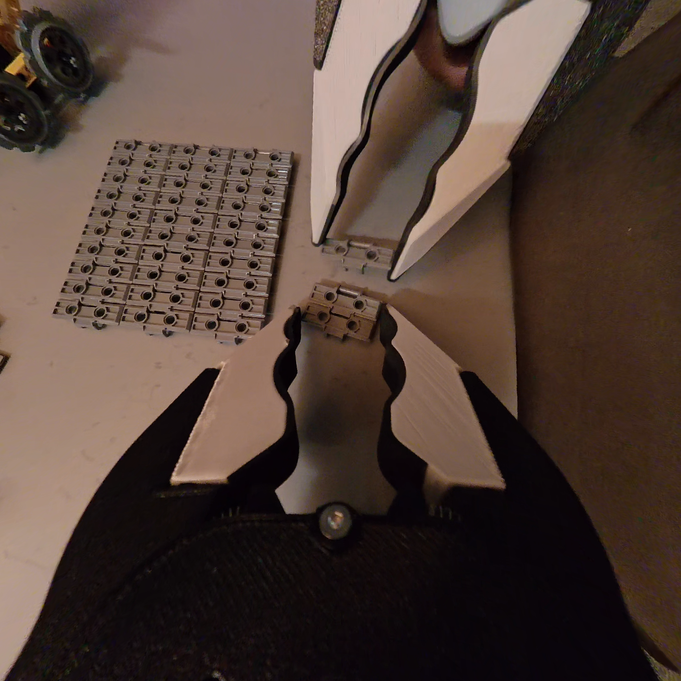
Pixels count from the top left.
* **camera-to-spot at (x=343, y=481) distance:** 5.4 in
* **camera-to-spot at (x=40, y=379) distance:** 6.0 in
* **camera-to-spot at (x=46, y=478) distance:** 5.5 in
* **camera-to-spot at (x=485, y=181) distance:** 4.4 in
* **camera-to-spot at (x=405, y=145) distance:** 7.2 in
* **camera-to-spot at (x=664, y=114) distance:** 5.2 in
